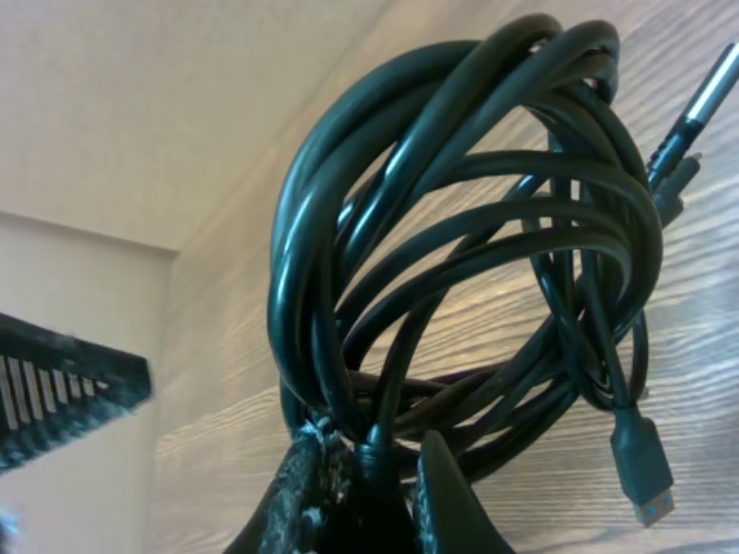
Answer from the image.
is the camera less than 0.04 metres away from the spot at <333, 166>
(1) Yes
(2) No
2
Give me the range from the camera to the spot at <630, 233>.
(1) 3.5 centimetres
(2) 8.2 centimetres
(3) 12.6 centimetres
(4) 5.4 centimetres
3
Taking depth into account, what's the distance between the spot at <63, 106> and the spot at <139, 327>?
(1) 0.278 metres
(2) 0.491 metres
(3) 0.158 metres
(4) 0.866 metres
2
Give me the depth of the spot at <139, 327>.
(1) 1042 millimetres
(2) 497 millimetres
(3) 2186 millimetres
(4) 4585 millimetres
1
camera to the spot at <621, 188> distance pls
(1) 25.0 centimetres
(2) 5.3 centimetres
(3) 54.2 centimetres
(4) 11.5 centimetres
4
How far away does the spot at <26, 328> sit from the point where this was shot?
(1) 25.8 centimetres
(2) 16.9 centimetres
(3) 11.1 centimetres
2
